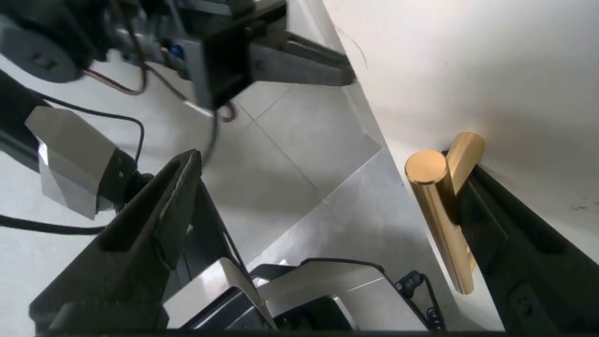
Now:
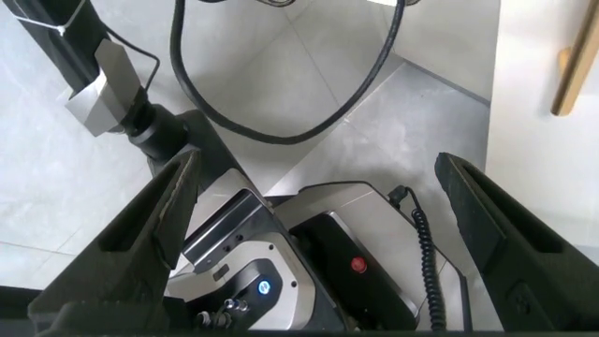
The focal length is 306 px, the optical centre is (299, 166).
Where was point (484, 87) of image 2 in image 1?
hidden
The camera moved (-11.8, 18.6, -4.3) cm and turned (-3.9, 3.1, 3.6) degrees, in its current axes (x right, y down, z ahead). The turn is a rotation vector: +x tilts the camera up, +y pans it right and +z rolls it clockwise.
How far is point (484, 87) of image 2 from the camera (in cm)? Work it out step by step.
In image 1: hidden, so can't triangulate
Depth by eye ~ 70.4 cm
